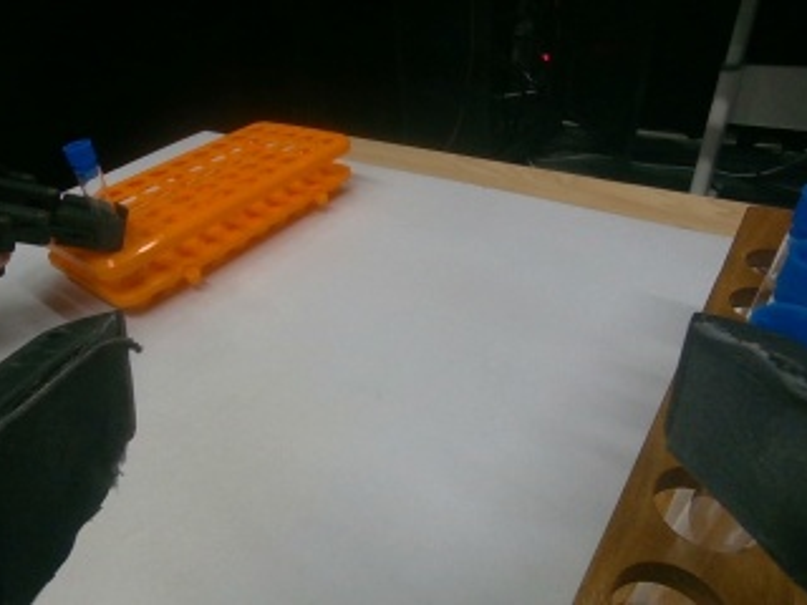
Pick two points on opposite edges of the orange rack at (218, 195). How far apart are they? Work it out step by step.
Actual size ≈ 24.7 cm
Opposite edges: (67, 272), (349, 145)
Size in pixels = √((349 − 67)² + (272 − 145)²) = 309 px
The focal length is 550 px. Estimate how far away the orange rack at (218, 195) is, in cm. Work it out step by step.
Distance from the camera = focal length × actual size / size in pixels = 550 × 24.7 / 309 = 44.0 cm
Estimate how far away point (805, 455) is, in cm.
6.3
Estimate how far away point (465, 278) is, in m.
0.363
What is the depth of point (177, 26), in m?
1.298
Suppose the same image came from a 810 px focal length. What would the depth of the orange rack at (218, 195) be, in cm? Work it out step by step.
Distance from the camera = focal length × actual size / size in pixels = 810 × 24.7 / 309 = 64.7 cm
